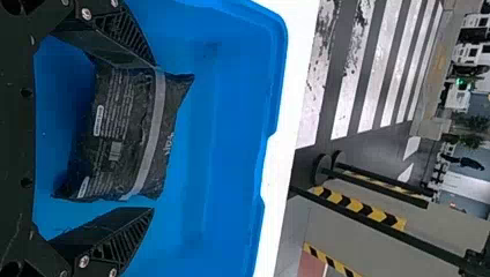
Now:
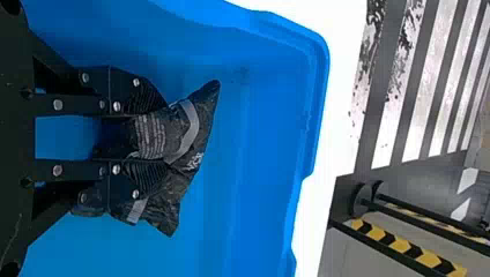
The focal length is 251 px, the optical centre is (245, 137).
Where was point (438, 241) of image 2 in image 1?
[385, 200]
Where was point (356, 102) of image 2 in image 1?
[317, 76]
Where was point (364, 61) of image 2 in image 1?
[324, 37]
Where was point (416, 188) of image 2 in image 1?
[369, 156]
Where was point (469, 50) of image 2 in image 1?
[416, 28]
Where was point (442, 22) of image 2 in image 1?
[393, 0]
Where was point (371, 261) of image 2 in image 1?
[330, 222]
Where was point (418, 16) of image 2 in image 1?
out of view
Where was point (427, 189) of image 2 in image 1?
[378, 157]
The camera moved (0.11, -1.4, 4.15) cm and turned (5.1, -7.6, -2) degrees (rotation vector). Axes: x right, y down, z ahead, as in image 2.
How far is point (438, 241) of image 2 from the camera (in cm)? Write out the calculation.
Same point in image 1: (385, 200)
Lens distortion: small
Corrected for the turn = (385, 200) rotated by (-5.1, 7.6, 2) degrees = (435, 238)
Disparity in x = 435 − 438 = -3 px, too small to triangulate
Depth ≈ 204.4 cm
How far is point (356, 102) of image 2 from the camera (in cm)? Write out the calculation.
Same point in image 1: (317, 76)
Lens distortion: small
Corrected for the turn = (317, 76) rotated by (-5.1, 7.6, 2) degrees = (355, 100)
Disparity in y = 100 − 102 = -2 px, too small to triangulate
Depth ≈ 170.4 cm
